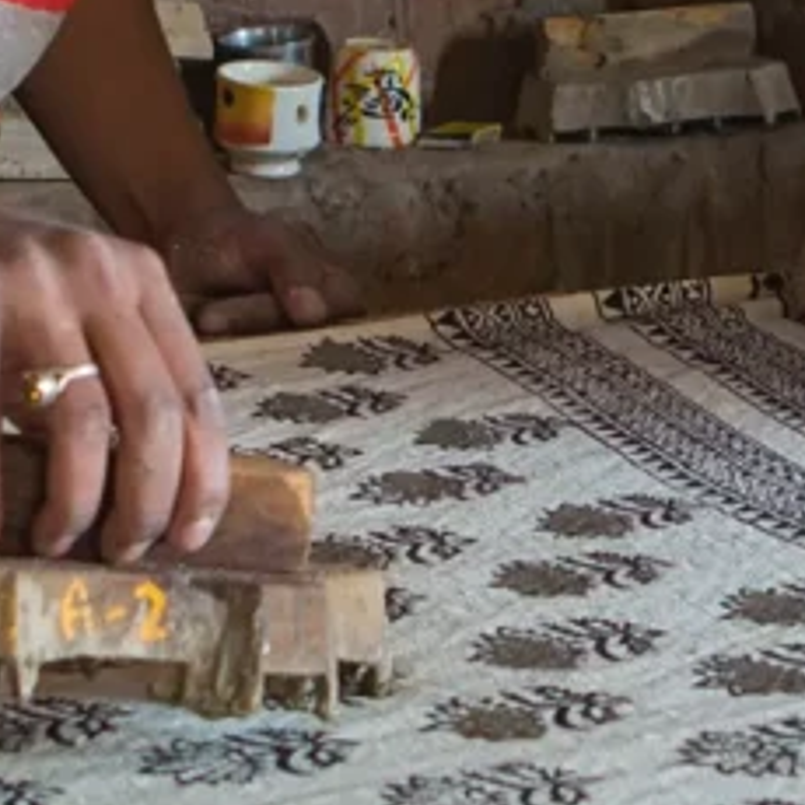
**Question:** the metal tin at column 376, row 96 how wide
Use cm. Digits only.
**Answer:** 6.0

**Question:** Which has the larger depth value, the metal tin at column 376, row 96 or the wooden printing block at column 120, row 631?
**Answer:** metal tin

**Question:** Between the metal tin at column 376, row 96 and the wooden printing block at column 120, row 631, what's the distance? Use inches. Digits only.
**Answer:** 48.6

